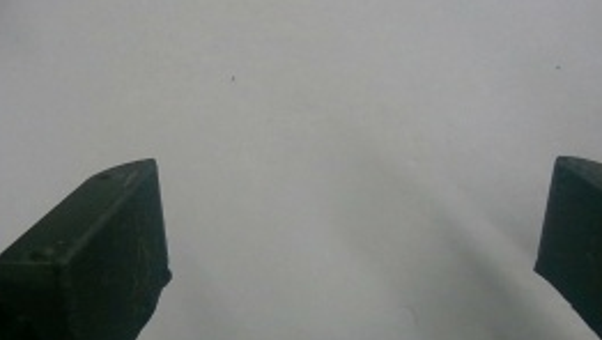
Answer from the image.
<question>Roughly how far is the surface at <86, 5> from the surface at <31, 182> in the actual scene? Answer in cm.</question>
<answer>9.1 cm</answer>
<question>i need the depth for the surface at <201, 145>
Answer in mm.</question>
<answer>184 mm</answer>
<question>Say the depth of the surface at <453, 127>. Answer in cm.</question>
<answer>15.5 cm</answer>
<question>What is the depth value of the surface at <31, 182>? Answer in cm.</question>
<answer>20.5 cm</answer>
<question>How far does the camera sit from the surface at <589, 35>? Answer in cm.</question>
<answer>15.3 cm</answer>
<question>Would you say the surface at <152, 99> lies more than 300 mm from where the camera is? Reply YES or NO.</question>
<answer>NO</answer>
